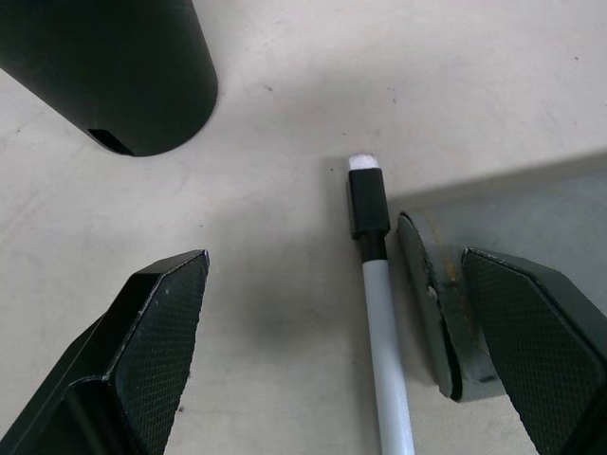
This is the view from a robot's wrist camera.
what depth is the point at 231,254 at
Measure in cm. 14.0 centimetres.
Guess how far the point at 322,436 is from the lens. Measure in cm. 11.7 centimetres.
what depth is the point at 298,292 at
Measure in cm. 13.3 centimetres.
